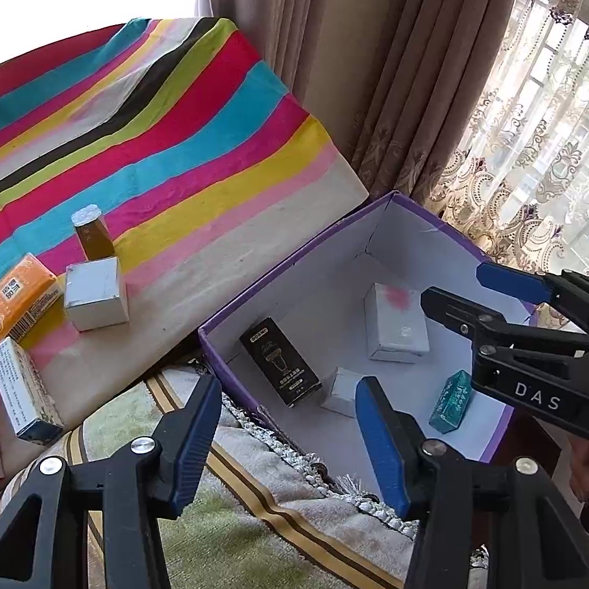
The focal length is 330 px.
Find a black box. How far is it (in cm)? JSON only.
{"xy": [280, 361], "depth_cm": 31.1}
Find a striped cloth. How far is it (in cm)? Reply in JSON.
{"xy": [164, 141], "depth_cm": 38.3}
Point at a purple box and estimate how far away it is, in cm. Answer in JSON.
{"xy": [239, 309], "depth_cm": 26.8}
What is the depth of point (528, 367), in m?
0.101
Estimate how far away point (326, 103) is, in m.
0.795
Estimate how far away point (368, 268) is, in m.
0.446
